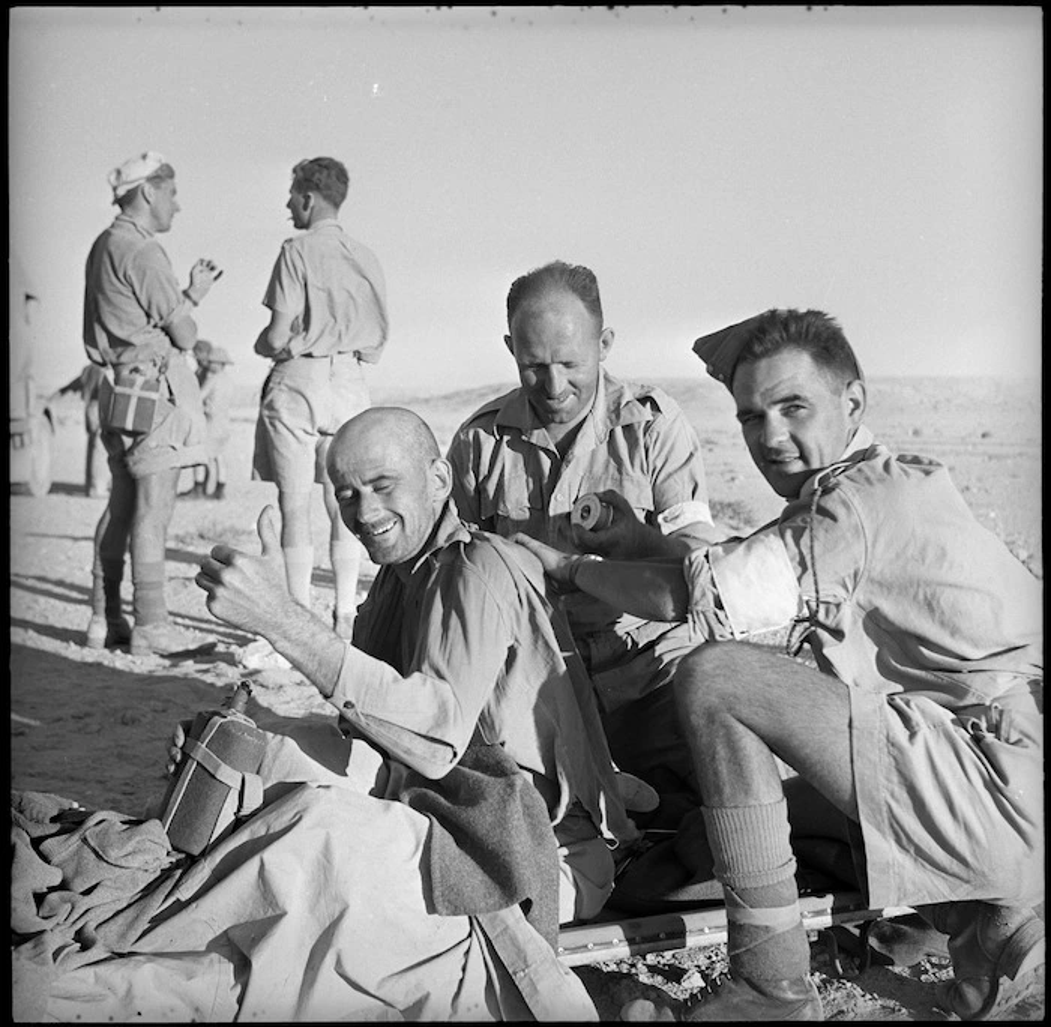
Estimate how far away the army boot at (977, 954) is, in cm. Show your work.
Edges: (923, 918), (1043, 918)
True size ~ 29.3 cm
Apparent size = 1043 - 923 = 120 px
Focal length ~ 1330 px
Depth = focal length * true size / apparent size = 1330 * 29.3 / 120 = 324.7 cm
